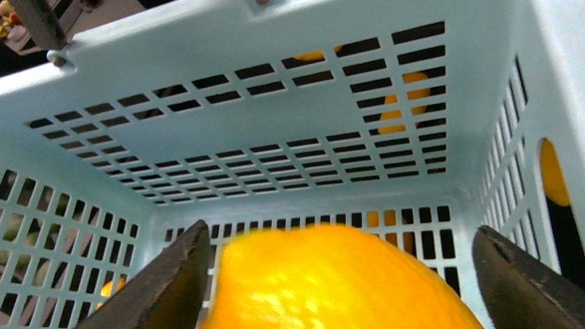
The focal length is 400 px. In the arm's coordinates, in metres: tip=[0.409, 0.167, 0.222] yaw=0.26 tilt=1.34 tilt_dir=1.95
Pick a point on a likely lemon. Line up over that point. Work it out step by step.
Likely lemon: pixel (324, 303)
Spot straight below the gripper: (337, 237)
Gap right in the picture ≈ 0.001 m
Gap up in the picture ≈ -0.022 m
Picture right, in the arm's axes = (cos(yaw), sin(yaw)) = (cos(0.26), sin(0.26)) = (0.966, 0.257)
Picture up, in the arm's axes = (-sin(yaw), cos(yaw)) = (-0.257, 0.966)
Move = gap right × picture right + gap up × picture up = 0.001 × (0.966, 0.257) + (-0.022) × (-0.257, 0.966) = (0.007, -0.021) m
Goal = tip + move = (0.409, 0.167) + (0.007, -0.021) = (0.416, 0.146) m
Distance to move = √(0.007² + (-0.021)²) = 0.022 m
Lined up before the move (within 0.02 m)? 0.022 ≥ 0.02, so no
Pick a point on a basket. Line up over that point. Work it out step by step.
Basket: pixel (180, 116)
Spot straight below the gripper: (337, 237)
Gap right in the picture ≈ -0.119 m
Gap up in the picture ≈ 0.145 m
Picture right, in the arm's axes = (cos(yaw), sin(yaw)) = (cos(0.26), sin(0.26)) = (0.966, 0.257)
Picture up, in the arm's axes = (-sin(yaw), cos(yaw)) = (-0.257, 0.966)
Move = gap right × picture right + gap up × picture up = -0.119 × (0.966, 0.257) + 0.145 × (-0.257, 0.966) = (-0.152, 0.109) m
Goal = tip + move = (0.409, 0.167) + (-0.152, 0.109) = (0.257, 0.276) m
Distance to move = √((-0.152)² + 0.109²) = 0.187 m
Lined up before the move (within 0.02 m)? 0.187 ≥ 0.02, so no
